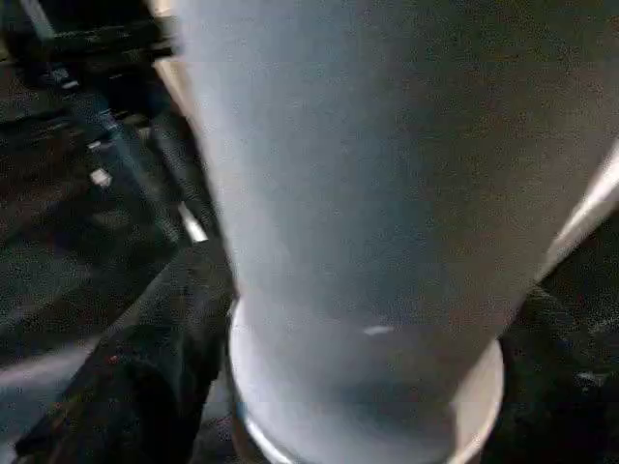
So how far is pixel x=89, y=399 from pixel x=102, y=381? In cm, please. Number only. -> 0.3
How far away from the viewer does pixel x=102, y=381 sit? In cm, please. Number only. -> 6.3
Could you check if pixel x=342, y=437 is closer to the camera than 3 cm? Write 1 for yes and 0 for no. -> 0
